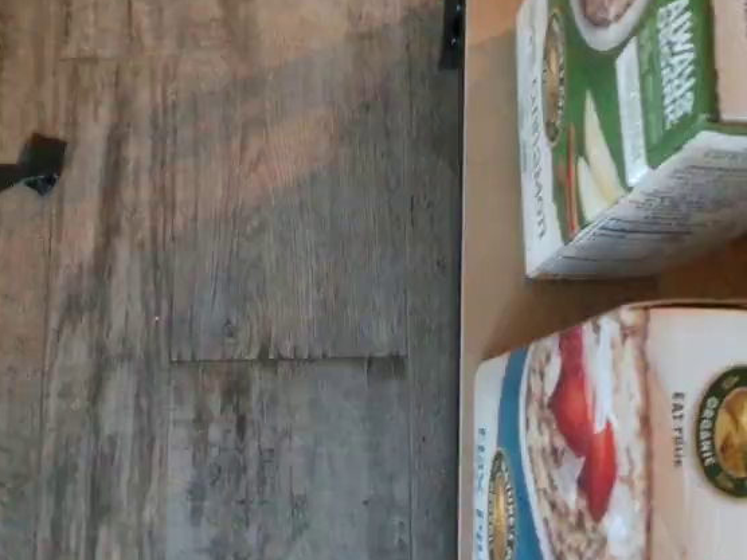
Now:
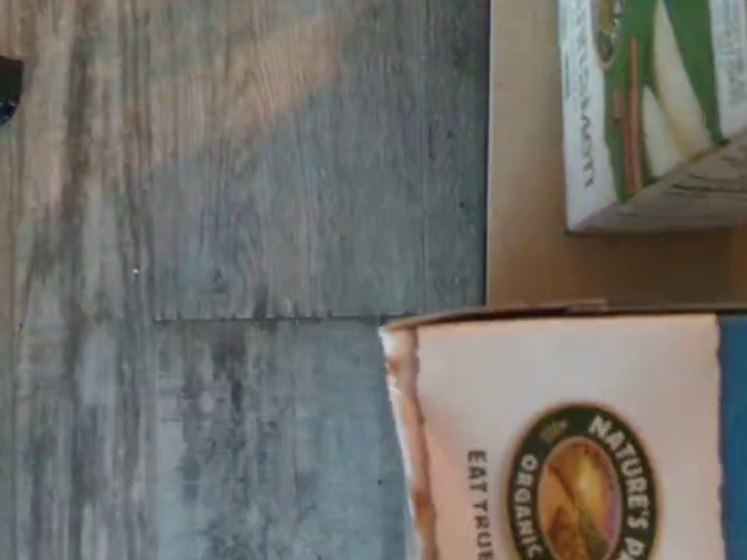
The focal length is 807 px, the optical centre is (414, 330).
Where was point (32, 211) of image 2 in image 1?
[67, 268]
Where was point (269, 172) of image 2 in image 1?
[275, 235]
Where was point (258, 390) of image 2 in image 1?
[260, 421]
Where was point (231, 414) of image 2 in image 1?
[236, 443]
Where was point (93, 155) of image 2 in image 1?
[123, 220]
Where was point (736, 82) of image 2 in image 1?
[635, 147]
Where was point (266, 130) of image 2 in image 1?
[273, 201]
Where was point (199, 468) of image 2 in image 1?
[205, 491]
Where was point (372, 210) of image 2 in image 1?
[362, 268]
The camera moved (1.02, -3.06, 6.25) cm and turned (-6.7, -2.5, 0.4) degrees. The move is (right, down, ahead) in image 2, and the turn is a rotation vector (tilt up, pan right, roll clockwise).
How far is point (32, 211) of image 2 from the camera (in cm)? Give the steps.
Same point in image 1: (67, 268)
Lens distortion: small
With the camera's turn undone = (67, 268) rotated by (6.7, 2.5, -0.4) degrees = (102, 176)
Parallax in x = 102 - 32 = 70 px
Pixels from centre = 102 - 414 = -312 px
Depth = (focal length * move right - pixels from centre * move ahead) / parallax = (807 * 1.02 - (-312) * 6.25) / 70 = (823.14 - (-1950)) / 70 = 2773.14 / 70 = 39.6 cm
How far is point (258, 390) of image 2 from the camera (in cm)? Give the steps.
Same point in image 1: (260, 421)
Lens distortion: small
With the camera's turn undone = (260, 421) rotated by (6.7, 2.5, -0.4) degrees = (297, 327)
Parallax in y = 327 - 390 = -63 px
Pixels from centre = 327 - 330 = -3 px
Depth = (focal length * move down - pixels from centre * move ahead) / parallax = (807 * (-3.06) - (-3) * 6.25) / (-63) = (-2469.42 - (-18.75)) / (-63) = -2450.67 / (-63) = 38.9 cm
